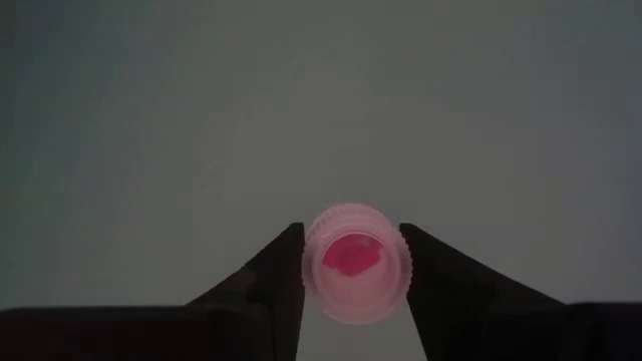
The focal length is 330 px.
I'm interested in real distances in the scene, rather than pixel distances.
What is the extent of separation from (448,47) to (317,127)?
0.104 m

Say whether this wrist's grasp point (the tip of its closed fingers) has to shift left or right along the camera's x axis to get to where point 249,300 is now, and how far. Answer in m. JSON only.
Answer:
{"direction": "left", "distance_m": 0.024}

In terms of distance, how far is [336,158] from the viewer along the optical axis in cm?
21.8

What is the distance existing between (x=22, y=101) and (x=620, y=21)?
0.406 m

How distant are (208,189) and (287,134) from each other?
6.4 centimetres

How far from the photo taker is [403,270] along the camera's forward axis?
0.095 m

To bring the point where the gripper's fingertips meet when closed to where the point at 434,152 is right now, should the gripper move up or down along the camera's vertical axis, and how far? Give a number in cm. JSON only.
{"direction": "up", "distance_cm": 4.0}

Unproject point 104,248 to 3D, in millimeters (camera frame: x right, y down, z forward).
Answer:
(-148, 44, 218)

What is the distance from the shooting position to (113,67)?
21.7cm

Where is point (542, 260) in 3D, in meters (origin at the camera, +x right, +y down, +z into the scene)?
(0.149, 0.052, 0.220)

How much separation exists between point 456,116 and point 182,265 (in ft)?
0.690

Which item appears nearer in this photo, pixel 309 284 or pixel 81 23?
pixel 309 284

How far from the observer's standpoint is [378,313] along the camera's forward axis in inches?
3.72

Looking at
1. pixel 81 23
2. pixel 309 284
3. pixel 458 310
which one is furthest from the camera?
pixel 81 23

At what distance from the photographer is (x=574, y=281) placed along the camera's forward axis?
22.0 centimetres

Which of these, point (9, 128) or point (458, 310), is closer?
point (458, 310)

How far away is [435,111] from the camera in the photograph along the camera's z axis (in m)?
0.218

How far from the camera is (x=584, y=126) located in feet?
0.716

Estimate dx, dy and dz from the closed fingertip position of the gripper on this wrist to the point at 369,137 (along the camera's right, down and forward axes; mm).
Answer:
(21, -50, 108)

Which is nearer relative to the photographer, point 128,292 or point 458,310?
point 458,310

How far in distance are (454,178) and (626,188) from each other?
118 millimetres

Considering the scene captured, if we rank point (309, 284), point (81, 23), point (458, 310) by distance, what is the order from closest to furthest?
point (458, 310) < point (309, 284) < point (81, 23)

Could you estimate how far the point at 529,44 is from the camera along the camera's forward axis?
0.714 ft

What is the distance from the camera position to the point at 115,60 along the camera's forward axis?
217mm

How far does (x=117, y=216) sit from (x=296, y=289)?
188 mm

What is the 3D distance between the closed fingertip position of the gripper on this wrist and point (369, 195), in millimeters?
111

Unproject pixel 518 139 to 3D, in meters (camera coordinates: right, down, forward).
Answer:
(0.131, -0.030, 0.218)
